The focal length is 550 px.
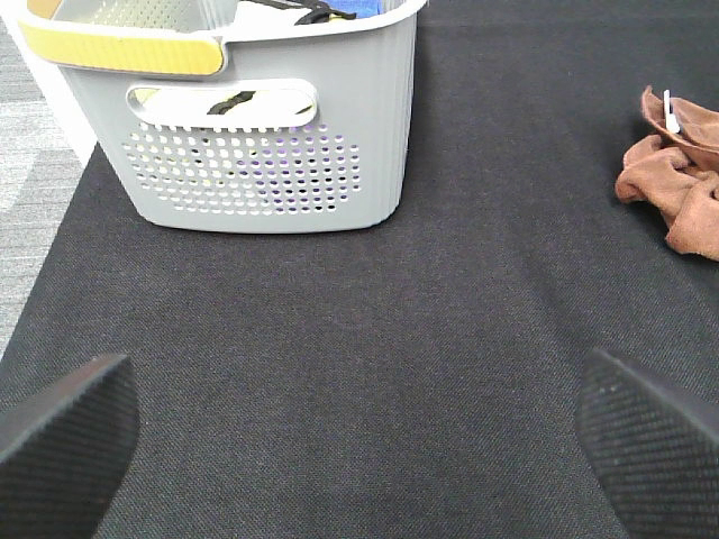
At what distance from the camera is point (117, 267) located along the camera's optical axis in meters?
0.458

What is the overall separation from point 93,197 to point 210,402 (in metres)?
0.250

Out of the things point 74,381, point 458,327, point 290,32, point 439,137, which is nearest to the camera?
point 74,381

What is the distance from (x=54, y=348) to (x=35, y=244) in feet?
3.578

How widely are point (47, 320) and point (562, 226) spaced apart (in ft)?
1.365

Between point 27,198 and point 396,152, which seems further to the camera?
point 27,198

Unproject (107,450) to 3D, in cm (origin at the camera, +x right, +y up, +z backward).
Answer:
(-4.7, -3.9, -10.5)

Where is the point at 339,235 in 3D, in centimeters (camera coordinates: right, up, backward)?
(-1.5, 0.8, -46.8)

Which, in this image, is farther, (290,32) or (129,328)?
(129,328)

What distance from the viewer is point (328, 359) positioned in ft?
1.289

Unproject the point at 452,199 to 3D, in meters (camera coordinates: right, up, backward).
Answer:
(0.084, 0.040, -0.489)

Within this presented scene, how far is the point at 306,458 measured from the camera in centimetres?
35.0

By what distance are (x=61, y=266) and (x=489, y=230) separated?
35.6cm

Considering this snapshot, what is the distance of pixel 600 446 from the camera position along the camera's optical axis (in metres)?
0.113

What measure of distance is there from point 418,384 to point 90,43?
29.3 centimetres

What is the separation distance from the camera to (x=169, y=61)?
0.323 metres

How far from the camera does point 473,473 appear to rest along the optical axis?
0.341 m

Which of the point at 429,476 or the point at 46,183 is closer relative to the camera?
the point at 429,476

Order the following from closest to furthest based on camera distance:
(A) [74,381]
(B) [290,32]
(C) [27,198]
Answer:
1. (A) [74,381]
2. (B) [290,32]
3. (C) [27,198]

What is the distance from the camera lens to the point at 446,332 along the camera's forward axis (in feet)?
1.322

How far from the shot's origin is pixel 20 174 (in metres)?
1.511

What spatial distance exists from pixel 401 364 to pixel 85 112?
0.903ft

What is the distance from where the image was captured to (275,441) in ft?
1.174
